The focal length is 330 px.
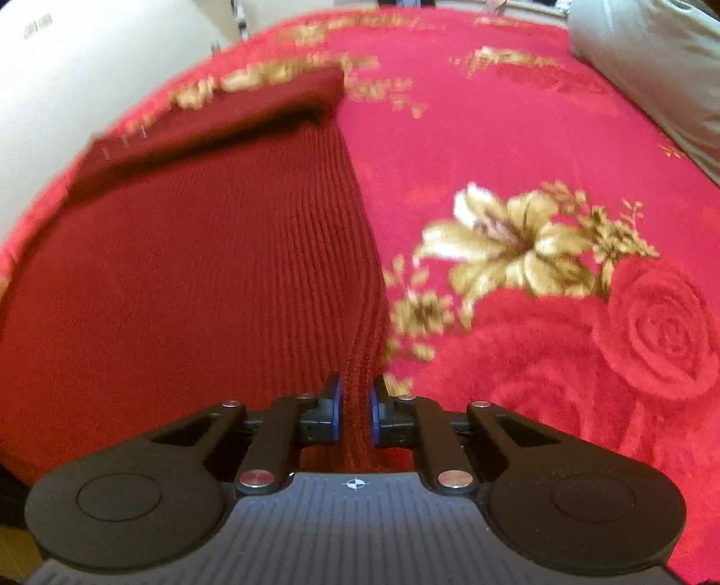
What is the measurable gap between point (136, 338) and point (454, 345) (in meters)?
0.217

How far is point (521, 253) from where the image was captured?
218 millimetres

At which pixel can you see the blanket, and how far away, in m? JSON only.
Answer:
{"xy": [517, 112], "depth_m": 0.351}

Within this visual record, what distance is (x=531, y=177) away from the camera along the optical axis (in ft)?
0.874

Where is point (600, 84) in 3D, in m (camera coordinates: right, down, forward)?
(0.511, -0.455, 0.453)

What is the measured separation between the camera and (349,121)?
35.3 cm

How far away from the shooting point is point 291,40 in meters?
0.743

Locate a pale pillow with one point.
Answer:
(652, 59)

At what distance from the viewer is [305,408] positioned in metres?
0.095

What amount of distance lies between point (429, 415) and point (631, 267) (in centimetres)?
23.5

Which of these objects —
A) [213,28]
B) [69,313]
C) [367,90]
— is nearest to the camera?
[69,313]

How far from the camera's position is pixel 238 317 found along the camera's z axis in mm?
207

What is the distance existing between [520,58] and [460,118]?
42.6 cm

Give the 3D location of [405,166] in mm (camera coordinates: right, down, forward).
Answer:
(45, -123, 287)

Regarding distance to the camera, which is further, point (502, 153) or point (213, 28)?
point (213, 28)

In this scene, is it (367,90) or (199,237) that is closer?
(199,237)

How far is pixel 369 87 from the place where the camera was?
0.418m

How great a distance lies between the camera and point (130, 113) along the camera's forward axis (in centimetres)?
61.3

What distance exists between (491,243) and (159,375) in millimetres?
237
